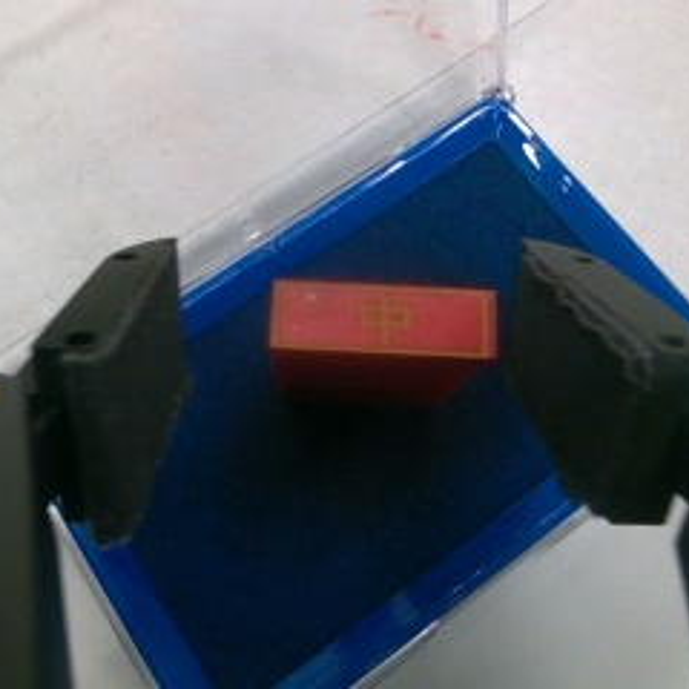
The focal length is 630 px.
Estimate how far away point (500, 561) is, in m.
0.119
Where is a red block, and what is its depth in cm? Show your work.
Position in the image: (374, 343)
Edge pixels: (270, 339), (496, 349)
Apparent size = √((496 − 270)² + (349 − 339)²) = 226 px
Physical size ≈ 3.3 cm
Distance = focal length × physical size / apparent size = 630 × 3.3 / 226 = 9.2 cm
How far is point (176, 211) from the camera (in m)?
0.157
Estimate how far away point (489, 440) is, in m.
0.126
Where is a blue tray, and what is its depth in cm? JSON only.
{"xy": [340, 518], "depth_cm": 12.3}
